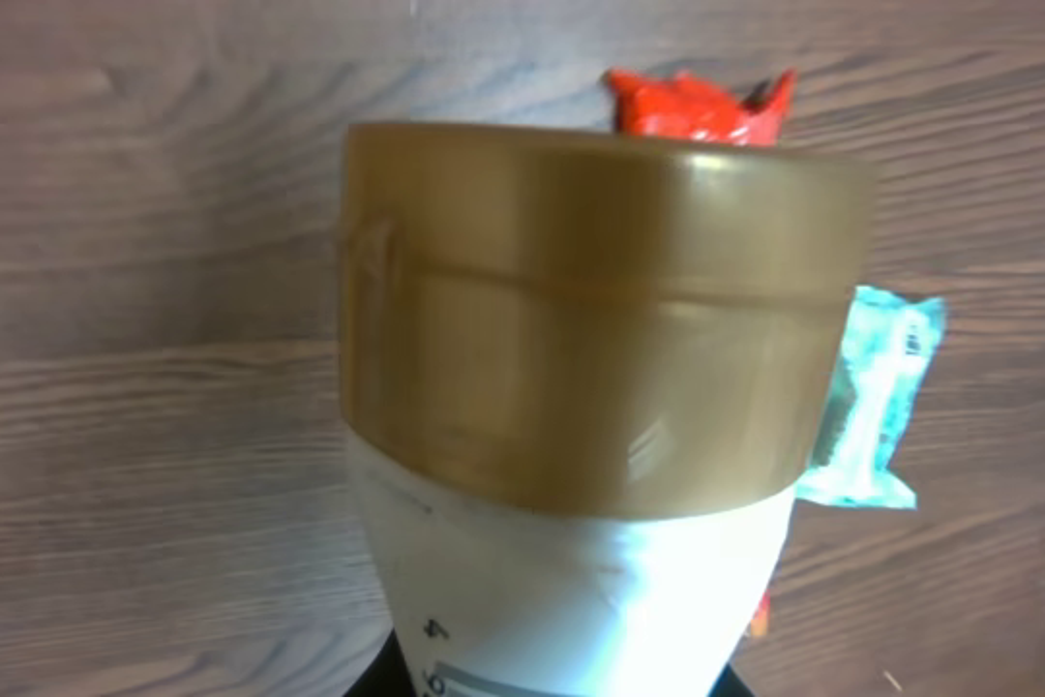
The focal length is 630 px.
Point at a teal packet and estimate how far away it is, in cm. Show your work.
Location: (893, 332)
Endpoints: (854, 505), (888, 293)
Span in the image = √((888 - 854)² + (505 - 293)²) = 215 px
Real span ≈ 12.0 cm
Distance = focal length × real span / span in the image = 630 × 12.0 / 215 = 35.2 cm
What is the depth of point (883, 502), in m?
0.348
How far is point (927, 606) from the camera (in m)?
0.416
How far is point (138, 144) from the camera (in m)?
0.276
